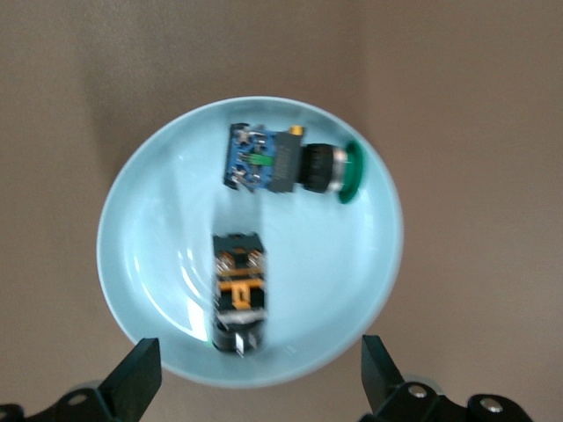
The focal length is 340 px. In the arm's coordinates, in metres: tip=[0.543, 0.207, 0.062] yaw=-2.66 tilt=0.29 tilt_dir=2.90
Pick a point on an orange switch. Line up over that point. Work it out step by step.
Orange switch: pixel (237, 290)
Spot straight below the gripper: (252, 304)
Gap right in the image: about -0.008 m
Gap up in the image: about 0.009 m
Image right, in the arm's axes = (cos(yaw), sin(yaw)) = (cos(-2.66), sin(-2.66)) = (-0.886, -0.463)
Image up, in the arm's axes = (-sin(yaw), cos(yaw)) = (0.463, -0.886)
Move = gap right * image right + gap up * image up = -0.008 * (-0.886, -0.463) + 0.009 * (0.463, -0.886) = (0.011, -0.004) m
Goal = tip + move = (0.543, 0.207) + (0.011, -0.004) = (0.554, 0.203) m
Distance to move = sqrt(0.011^2 + (-0.004)^2) = 0.012 m
Lined up before the move (within 0.02 m)? 0.012 < 0.02, so yes
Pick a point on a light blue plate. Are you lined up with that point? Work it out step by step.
Light blue plate: pixel (334, 264)
Spot straight below the gripper: (252, 304)
Gap right in the image: about 0.063 m
Gap up in the image: about 0.004 m
Image right, in the arm's axes = (cos(yaw), sin(yaw)) = (cos(-2.66), sin(-2.66)) = (-0.886, -0.463)
Image up, in the arm's axes = (-sin(yaw), cos(yaw)) = (0.463, -0.886)
Move = gap right * image right + gap up * image up = 0.063 * (-0.886, -0.463) + 0.004 * (0.463, -0.886) = (-0.054, -0.033) m
Goal = tip + move = (0.543, 0.207) + (-0.054, -0.033) = (0.489, 0.174) m
Distance to move = sqrt((-0.054)^2 + (-0.033)^2) = 0.063 m
Lined up (within 0.02 m)? 0.063 >= 0.02, so no
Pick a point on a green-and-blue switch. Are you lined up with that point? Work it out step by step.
Green-and-blue switch: pixel (281, 165)
Spot straight below the gripper: (252, 304)
Gap right in the image: about 0.020 m
Gap up in the image: about 0.079 m
Image right, in the arm's axes = (cos(yaw), sin(yaw)) = (cos(-2.66), sin(-2.66)) = (-0.886, -0.463)
Image up, in the arm's axes = (-sin(yaw), cos(yaw)) = (0.463, -0.886)
Move = gap right * image right + gap up * image up = 0.020 * (-0.886, -0.463) + 0.079 * (0.463, -0.886) = (0.019, -0.079) m
Goal = tip + move = (0.543, 0.207) + (0.019, -0.079) = (0.562, 0.128) m
Distance to move = sqrt(0.019^2 + (-0.079)^2) = 0.081 m
Lined up (within 0.02 m)? 0.081 >= 0.02, so no
